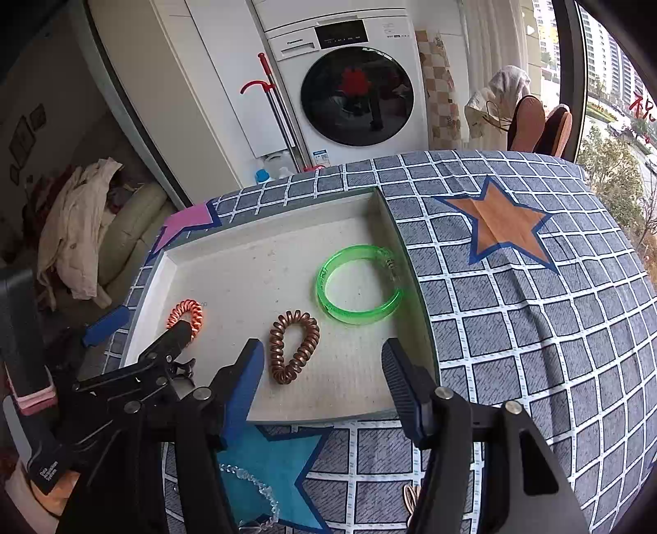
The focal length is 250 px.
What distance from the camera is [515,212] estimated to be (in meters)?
0.221

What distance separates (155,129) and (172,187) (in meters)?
0.288

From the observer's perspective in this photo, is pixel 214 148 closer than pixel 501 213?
No

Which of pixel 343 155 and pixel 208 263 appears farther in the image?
pixel 343 155

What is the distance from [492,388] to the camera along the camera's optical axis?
138 millimetres

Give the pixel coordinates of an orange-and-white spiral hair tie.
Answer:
[186,313]

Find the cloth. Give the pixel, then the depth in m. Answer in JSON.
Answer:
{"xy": [513, 328], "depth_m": 0.156}

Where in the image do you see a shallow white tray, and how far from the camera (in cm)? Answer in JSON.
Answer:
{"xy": [263, 229], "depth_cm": 28.2}

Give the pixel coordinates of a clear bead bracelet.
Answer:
(255, 489)

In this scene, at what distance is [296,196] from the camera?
33.3cm

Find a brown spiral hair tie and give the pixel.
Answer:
(295, 346)

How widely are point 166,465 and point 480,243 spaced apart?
368mm

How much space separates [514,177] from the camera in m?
0.254

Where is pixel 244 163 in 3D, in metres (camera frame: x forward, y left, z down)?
(1.013, 0.349, -0.525)

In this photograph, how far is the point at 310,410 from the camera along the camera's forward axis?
0.166 m

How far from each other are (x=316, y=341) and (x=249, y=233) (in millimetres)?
162

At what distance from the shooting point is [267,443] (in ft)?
0.518

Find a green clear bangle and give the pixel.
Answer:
(359, 285)

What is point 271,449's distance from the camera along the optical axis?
6.06 inches

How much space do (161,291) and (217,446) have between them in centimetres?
28.7

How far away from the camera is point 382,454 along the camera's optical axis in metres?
0.135

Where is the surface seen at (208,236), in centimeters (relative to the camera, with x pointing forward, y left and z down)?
(28.5, 13.9, -5.4)

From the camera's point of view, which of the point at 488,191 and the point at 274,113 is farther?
the point at 274,113
